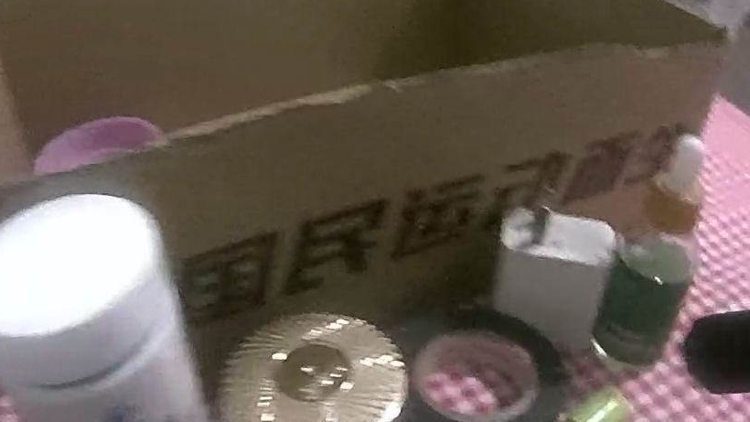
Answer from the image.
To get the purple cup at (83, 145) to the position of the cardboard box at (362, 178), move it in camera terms 6.9 inches right, 1.8 inches down and 4.5 inches back.
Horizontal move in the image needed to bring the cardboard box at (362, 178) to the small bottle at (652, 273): right.
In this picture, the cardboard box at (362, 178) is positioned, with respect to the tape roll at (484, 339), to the left.
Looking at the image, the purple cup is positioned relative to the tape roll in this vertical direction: up.
